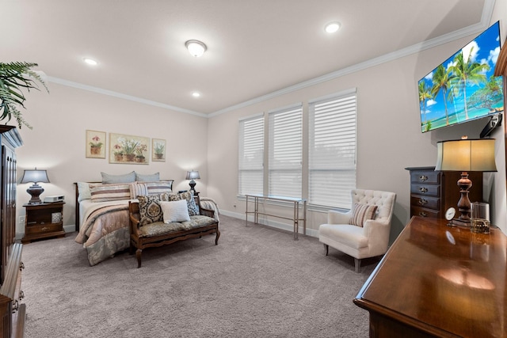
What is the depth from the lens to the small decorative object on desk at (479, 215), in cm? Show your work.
Opposite edges: (480, 202), (480, 232)
Physical size parallel to the image plane ≈ 21.8 cm
Size in pixels = 232 - 202 = 30 px
Focal length ≈ 220 px
Depth = focal length × physical size / size in pixels = 220 × 21.8 / 30 = 159.9 cm
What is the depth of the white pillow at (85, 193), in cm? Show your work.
Opposite edges: (79, 182), (80, 202)
Physical size parallel to the image plane ≈ 38.0 cm
Size in pixels = √((80 - 79)² + (202 - 182)²) = 20 px
Depth = focal length × physical size / size in pixels = 220 × 38.0 / 20 = 418.0 cm
